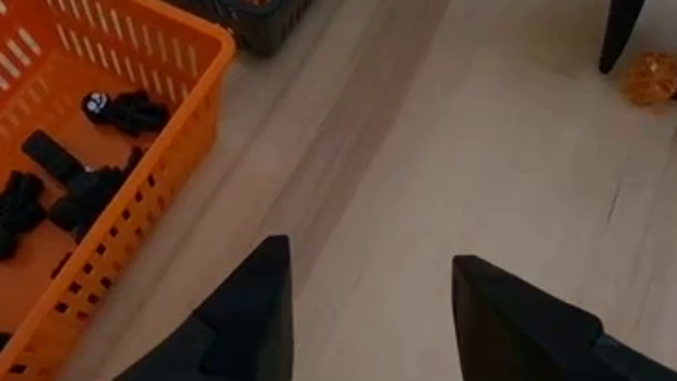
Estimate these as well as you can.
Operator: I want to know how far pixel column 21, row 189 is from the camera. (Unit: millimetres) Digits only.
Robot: 235
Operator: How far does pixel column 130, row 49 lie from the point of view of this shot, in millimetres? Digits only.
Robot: 242
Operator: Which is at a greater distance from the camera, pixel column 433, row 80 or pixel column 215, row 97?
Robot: pixel column 433, row 80
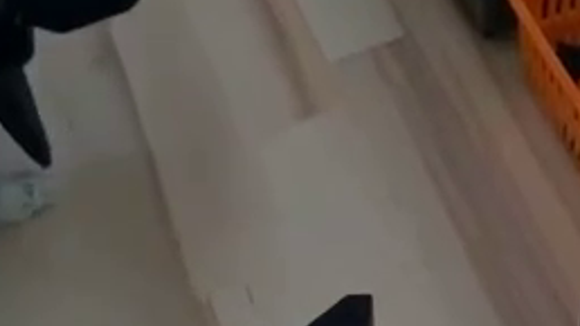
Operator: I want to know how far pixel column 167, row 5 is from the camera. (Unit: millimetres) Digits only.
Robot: 397
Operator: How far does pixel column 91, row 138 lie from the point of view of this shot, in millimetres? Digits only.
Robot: 363
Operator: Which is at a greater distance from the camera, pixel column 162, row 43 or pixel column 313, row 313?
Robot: pixel column 162, row 43
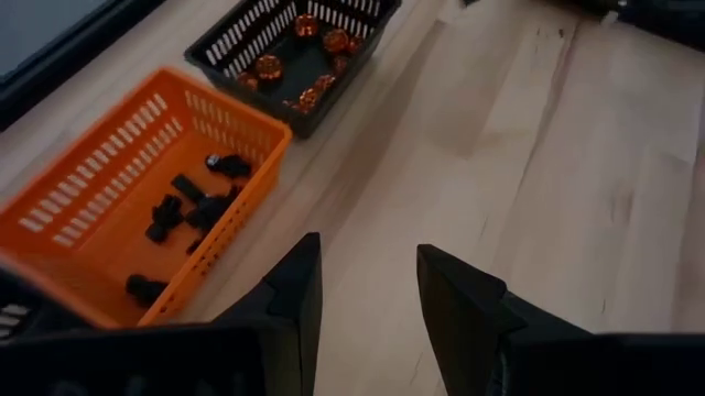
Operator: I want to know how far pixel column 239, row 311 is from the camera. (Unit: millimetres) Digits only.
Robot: 65
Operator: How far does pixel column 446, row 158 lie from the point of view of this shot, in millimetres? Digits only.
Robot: 308
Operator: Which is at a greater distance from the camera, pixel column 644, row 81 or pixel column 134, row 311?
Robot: pixel column 644, row 81
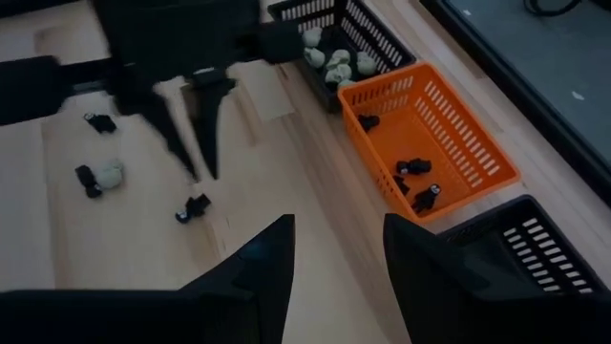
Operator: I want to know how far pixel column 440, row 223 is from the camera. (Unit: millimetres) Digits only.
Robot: 313
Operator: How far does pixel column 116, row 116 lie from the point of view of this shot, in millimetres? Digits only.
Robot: 359
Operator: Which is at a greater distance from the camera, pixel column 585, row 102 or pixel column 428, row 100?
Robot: pixel column 585, row 102
